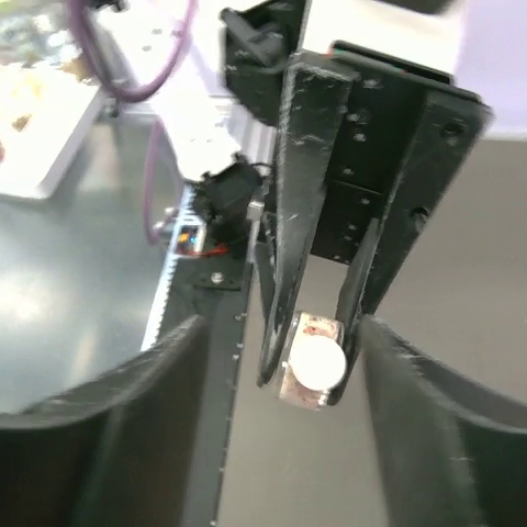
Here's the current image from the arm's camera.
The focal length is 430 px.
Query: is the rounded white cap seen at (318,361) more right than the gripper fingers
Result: Yes.
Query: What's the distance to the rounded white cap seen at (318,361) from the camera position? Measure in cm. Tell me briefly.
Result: Roughly 15.0 centimeters from the viewpoint.
